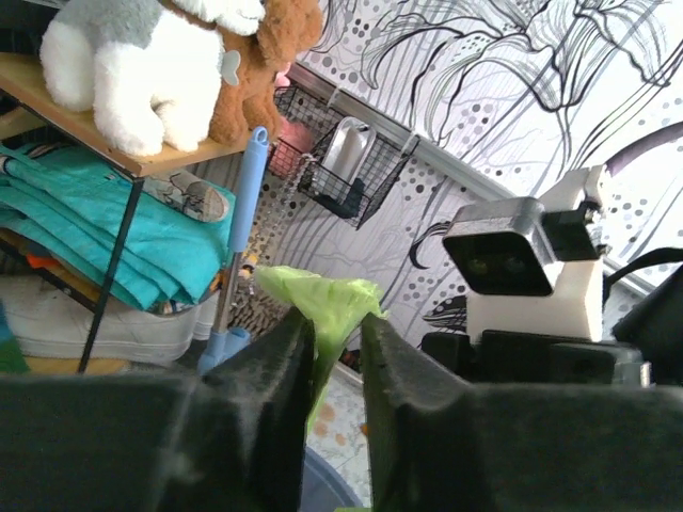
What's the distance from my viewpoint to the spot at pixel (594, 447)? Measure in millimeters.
31 mm.
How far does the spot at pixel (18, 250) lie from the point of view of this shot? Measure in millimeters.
It's 426 mm away.
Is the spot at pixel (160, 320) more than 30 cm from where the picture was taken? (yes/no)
Yes
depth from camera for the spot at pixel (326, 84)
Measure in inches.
I'd estimate 29 in.
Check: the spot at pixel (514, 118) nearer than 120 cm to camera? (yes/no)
Yes
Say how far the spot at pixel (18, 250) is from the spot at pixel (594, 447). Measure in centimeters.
That's roughly 53 cm.
